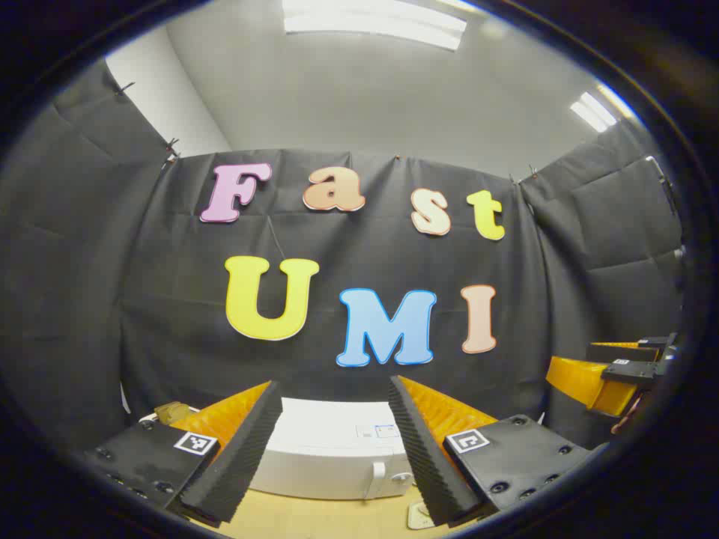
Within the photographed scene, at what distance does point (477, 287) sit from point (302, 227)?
2.515 ft

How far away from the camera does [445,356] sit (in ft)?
2.691

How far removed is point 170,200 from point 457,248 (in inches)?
52.29

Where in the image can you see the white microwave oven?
(334, 460)

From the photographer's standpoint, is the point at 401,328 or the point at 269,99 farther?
the point at 269,99

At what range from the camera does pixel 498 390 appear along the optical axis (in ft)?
2.519

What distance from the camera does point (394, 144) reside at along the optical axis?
90.31 inches

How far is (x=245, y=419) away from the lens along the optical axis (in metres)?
0.085

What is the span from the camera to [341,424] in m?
0.461

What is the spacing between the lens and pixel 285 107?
1.872 m

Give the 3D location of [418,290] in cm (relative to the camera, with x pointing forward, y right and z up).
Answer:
(88.8, 22.5, -8.7)

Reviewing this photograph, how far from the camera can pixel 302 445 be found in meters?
0.348

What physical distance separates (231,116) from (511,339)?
3278 millimetres

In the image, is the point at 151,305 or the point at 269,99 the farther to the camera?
the point at 269,99

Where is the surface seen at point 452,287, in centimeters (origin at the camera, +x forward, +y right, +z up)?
(91.2, 37.7, -7.8)

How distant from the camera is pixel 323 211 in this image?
0.940 m

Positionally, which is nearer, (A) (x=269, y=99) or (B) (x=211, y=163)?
(B) (x=211, y=163)

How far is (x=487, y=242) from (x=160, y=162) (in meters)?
1.703
